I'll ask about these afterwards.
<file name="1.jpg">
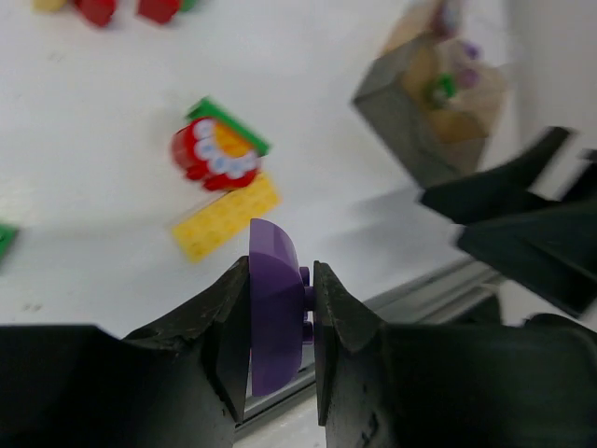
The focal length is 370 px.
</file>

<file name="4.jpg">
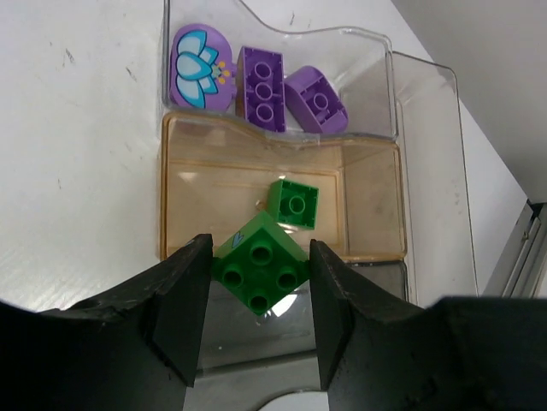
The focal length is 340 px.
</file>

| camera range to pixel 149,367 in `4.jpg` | 7.5 centimetres. |
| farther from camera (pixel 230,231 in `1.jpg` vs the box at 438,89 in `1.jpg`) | The box at 438,89 in `1.jpg`. |
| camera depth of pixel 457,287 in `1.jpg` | 53.5 centimetres. |
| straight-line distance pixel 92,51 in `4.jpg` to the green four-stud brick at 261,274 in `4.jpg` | 19.2 centimetres. |
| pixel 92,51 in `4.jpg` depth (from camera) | 21.9 centimetres. |
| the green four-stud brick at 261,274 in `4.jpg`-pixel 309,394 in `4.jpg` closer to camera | The green four-stud brick at 261,274 in `4.jpg`. |
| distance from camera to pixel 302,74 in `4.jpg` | 25.8 centimetres. |
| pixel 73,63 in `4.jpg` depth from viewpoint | 21.3 centimetres. |
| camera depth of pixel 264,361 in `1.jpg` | 13.8 centimetres. |
